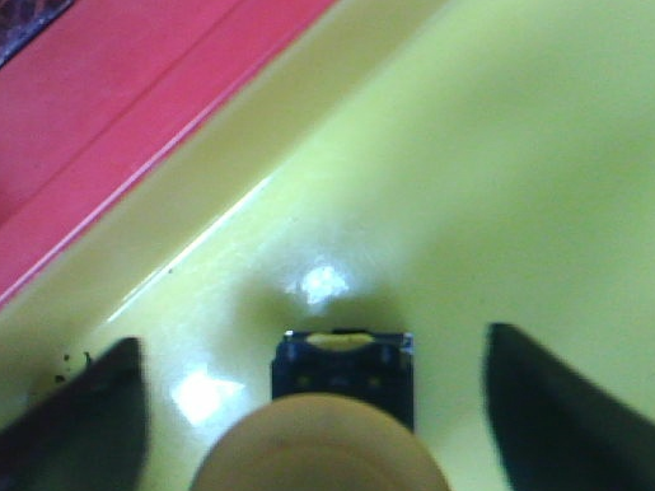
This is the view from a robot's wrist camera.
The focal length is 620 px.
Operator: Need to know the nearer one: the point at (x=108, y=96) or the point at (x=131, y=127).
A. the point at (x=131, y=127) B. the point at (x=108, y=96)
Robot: A
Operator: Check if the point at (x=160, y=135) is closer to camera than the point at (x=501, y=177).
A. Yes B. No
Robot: A
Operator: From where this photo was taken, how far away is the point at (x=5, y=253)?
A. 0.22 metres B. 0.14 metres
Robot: B
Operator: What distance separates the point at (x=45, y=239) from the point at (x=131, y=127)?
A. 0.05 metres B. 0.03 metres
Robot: B
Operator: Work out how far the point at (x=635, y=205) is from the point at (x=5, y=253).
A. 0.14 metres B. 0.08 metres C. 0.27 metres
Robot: A
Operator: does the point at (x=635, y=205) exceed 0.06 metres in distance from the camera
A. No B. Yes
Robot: B
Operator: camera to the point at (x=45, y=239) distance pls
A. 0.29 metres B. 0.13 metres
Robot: B
